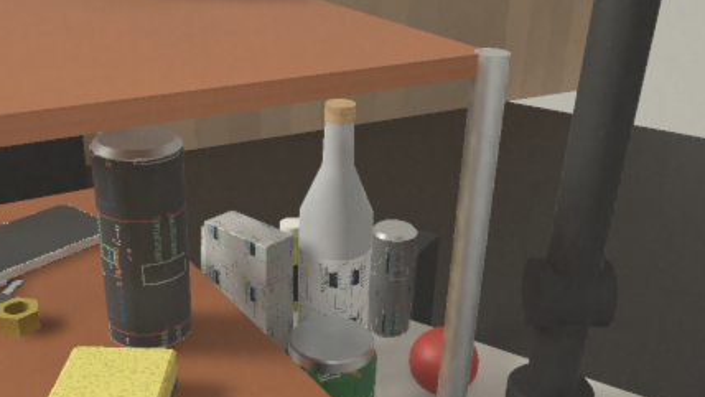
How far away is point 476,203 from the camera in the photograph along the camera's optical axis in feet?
1.076

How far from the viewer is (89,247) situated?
637 millimetres

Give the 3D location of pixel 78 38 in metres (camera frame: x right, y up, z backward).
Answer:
(-0.102, 0.059, -0.304)

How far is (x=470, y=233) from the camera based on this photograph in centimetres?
33.3

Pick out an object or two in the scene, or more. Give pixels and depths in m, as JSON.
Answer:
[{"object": "nut", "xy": [17, 317], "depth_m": 0.513}]

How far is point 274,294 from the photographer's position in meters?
0.810

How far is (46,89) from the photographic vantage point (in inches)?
9.47

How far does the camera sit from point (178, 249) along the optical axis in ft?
1.612

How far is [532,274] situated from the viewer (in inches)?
30.78

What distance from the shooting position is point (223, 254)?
0.825 m
